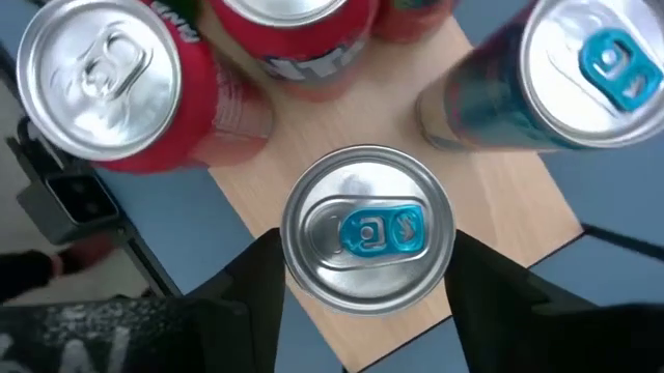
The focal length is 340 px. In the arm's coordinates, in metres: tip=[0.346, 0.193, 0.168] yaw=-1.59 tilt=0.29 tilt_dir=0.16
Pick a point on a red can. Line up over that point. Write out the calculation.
Red can: pixel (104, 84)
Spot straight below the gripper: (369, 243)
Error right in the image ~ -0.088 m
Error up in the image ~ 0.052 m
Image right, in the arm's axes = (cos(yaw), sin(yaw)) = (cos(-1.59), sin(-1.59)) = (-0.019, -1.000)
Image up, in the arm's axes = (-sin(yaw), cos(yaw)) = (1.000, -0.019)
Move = error right * image right + error up * image up = -0.088 * (-0.019, -1.000) + 0.052 * (1.000, -0.019) = (0.054, 0.087) m
Goal = tip + move = (0.346, 0.193) + (0.054, 0.087) = (0.400, 0.280) m
Distance to move = sqrt(0.054**2 + 0.087**2) = 0.102 m
Lined up already (within 0.02 m)? 0.102 >= 0.02, so no
